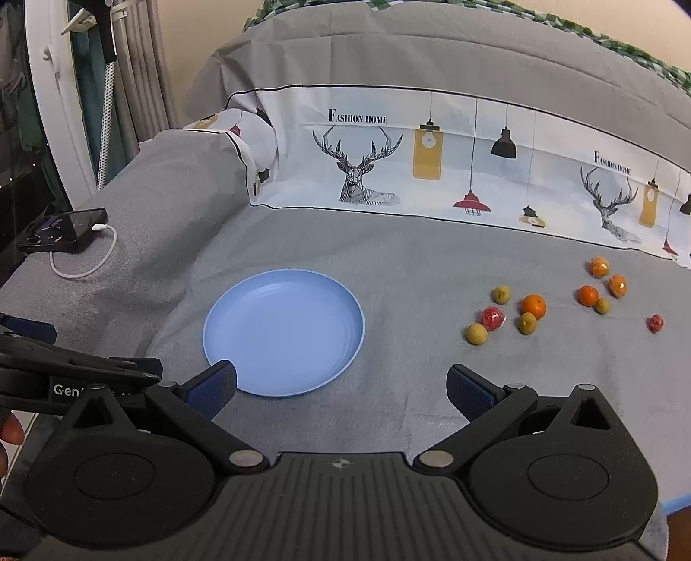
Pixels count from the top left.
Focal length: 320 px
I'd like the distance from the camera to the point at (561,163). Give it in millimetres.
Estimated at 560 millimetres.
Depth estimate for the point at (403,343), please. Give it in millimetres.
The camera is 389 millimetres from the point at (403,343).
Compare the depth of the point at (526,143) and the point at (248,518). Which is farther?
The point at (526,143) is deeper.
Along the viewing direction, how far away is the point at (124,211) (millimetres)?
Estimated at 345 millimetres.
